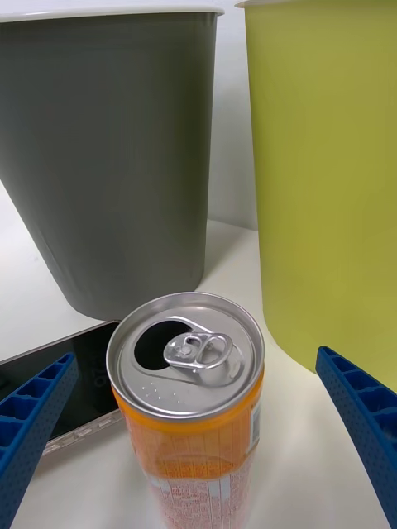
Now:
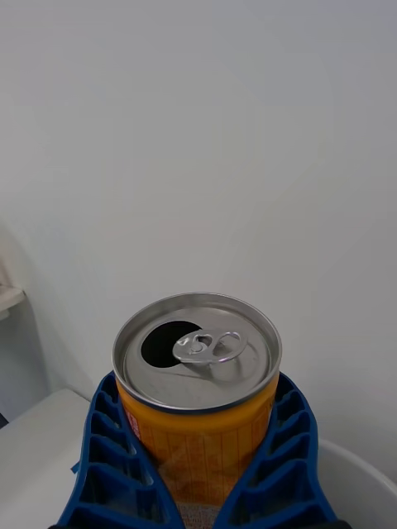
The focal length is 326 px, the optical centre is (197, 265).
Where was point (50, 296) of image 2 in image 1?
out of view
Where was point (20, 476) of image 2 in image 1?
out of view
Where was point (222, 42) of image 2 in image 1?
out of view
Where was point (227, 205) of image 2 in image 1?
out of view
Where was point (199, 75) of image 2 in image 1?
out of view
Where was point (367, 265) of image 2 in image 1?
out of view
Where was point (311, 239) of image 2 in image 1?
out of view
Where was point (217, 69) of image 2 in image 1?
out of view
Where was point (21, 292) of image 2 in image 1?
out of view
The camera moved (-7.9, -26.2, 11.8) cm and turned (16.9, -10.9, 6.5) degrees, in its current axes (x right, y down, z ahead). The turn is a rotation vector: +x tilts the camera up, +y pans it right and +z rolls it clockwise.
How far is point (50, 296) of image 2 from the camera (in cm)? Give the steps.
In image 1: out of view, so can't triangulate
Depth ~ 59.4 cm
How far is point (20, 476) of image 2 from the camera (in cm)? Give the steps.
In image 1: out of view, so can't triangulate
Depth ~ 57.2 cm
